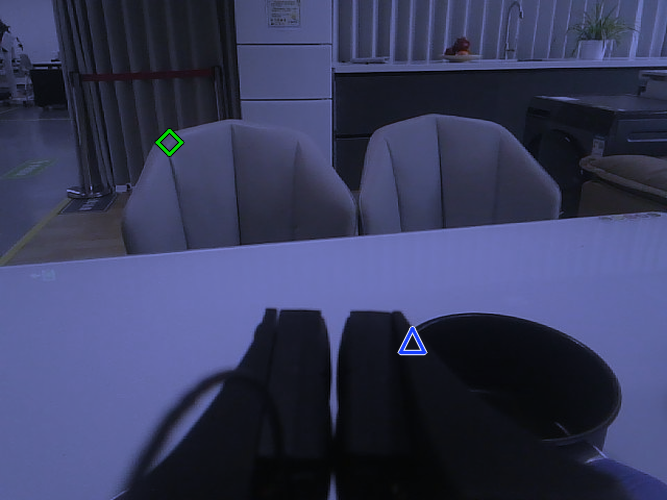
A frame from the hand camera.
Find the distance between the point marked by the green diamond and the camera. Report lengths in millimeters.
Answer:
1046
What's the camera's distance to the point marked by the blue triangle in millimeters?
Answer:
98
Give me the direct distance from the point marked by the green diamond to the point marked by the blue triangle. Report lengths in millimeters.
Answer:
1029
